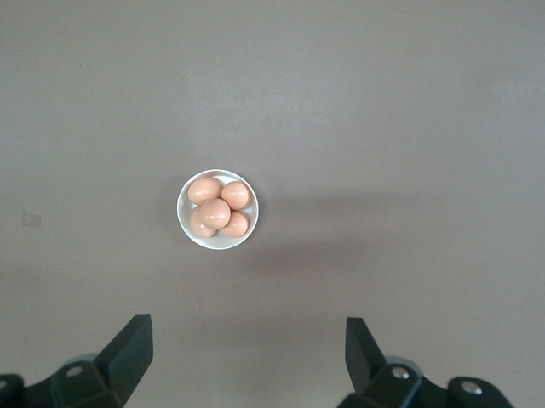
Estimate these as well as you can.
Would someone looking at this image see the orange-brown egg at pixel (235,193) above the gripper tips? yes
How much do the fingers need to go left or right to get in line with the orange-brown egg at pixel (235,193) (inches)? 1.7 inches left
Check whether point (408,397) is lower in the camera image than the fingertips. yes
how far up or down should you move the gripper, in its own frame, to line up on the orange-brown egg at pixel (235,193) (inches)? 1.6 inches up
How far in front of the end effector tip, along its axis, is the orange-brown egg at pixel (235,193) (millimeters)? about 317 millimeters
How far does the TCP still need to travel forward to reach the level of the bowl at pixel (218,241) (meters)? about 0.335 meters
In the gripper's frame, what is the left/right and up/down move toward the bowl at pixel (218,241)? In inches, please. 2.8 inches left; 1.4 inches down
